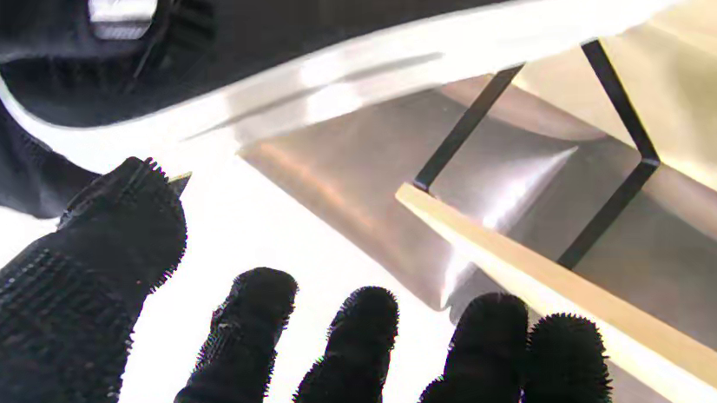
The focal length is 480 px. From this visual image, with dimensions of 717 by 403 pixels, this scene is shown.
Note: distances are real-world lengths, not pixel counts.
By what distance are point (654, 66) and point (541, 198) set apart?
15.7 cm

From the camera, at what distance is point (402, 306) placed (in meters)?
0.475

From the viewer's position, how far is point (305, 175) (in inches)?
21.29

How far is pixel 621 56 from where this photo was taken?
35.1 cm

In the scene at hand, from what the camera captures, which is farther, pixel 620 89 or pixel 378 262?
pixel 378 262

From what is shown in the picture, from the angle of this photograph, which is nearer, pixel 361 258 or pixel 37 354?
pixel 37 354

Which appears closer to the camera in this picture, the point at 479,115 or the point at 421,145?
the point at 479,115

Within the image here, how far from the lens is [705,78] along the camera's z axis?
0.322 m

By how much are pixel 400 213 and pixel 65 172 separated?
0.380 m

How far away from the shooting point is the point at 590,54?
367mm

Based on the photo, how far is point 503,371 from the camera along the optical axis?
0.112 m

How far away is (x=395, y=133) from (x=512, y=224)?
0.148 meters

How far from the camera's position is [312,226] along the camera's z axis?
52.6cm

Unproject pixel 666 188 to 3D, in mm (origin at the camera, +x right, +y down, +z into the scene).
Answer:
(252, -10, 444)

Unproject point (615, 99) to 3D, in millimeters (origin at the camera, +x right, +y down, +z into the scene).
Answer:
(190, -76, 399)

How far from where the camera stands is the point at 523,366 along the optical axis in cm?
11.4

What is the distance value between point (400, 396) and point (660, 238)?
25.7 centimetres

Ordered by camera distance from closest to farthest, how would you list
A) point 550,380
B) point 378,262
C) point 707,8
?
1. point 550,380
2. point 707,8
3. point 378,262

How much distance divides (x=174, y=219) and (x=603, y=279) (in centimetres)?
43.2

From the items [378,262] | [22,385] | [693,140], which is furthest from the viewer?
[378,262]

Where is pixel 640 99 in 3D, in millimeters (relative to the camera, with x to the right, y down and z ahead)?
(198, -72, 380)

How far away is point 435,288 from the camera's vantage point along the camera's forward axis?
0.472 meters

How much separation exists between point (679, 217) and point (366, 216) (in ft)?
0.859
